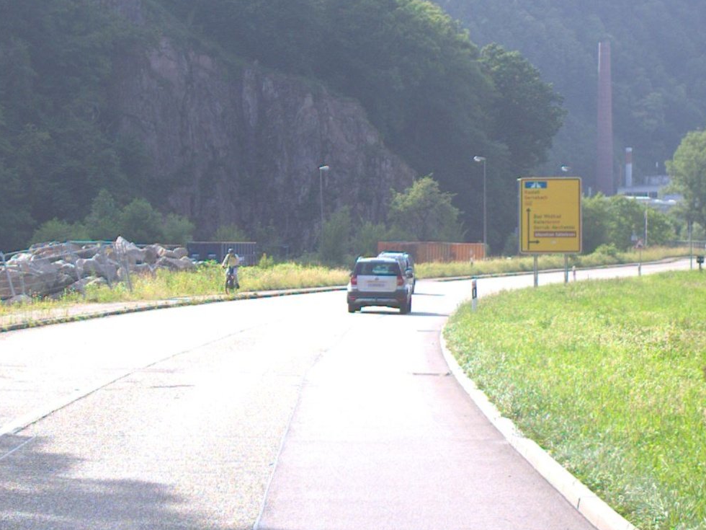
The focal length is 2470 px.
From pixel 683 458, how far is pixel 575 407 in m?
6.10

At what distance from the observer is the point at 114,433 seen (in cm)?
2114

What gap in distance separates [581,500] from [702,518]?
9.29 ft

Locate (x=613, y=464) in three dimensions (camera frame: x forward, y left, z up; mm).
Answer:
(17222, -1807, -1376)

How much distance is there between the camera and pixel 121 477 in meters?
17.1

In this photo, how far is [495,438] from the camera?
21132 mm

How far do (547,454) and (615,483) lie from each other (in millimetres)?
3092

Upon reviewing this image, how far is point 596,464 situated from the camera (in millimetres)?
17170

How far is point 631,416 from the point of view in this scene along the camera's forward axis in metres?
20.4

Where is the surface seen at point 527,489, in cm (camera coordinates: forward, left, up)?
(1652, -116, -149)

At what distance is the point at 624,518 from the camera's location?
46.5ft

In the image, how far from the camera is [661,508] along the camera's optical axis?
1420 cm

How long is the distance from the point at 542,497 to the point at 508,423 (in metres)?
7.20

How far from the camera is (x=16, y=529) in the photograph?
13831 mm

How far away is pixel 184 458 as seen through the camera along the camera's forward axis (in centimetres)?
1875

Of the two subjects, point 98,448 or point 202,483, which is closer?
point 202,483

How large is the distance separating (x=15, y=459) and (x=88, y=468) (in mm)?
884

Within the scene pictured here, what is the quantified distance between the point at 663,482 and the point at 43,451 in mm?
5762

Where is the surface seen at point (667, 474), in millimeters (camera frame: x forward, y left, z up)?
(15636, -1980, -1313)
